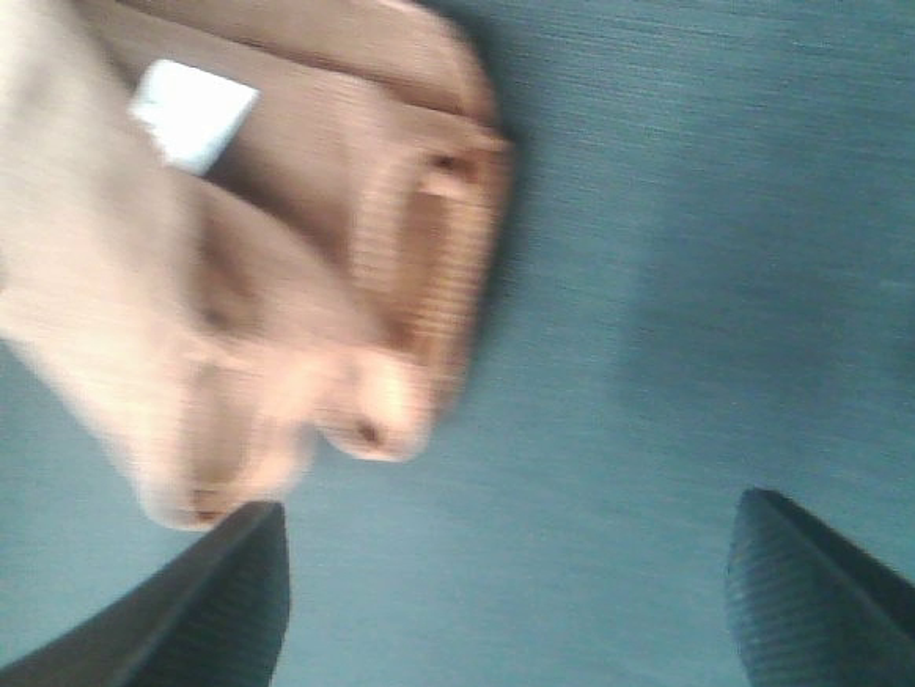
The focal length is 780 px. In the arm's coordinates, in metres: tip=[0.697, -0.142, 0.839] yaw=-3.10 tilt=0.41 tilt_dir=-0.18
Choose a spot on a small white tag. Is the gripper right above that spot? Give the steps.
Small white tag: pixel (191, 109)
Where the gripper would land: (635, 382)
Error right in the image ~ -0.128 m
Error up in the image ~ 0.066 m
Image right, in the arm's axes = (cos(yaw), sin(yaw)) = (cos(-3.10), sin(-3.10)) = (-0.999, -0.042)
Image up, in the arm's axes = (-sin(yaw), cos(yaw)) = (0.042, -0.999)
Move = error right * image right + error up * image up = -0.128 * (-0.999, -0.042) + 0.066 * (0.042, -0.999) = (0.131, -0.061) m
Target = tip + move = (0.697, -0.142) + (0.131, -0.061) = (0.828, -0.203) m
Length of the move = sqrt(0.131**2 + (-0.061)**2) = 0.145 m
Lined up (within 0.02 m)? 0.145 >= 0.02, so no
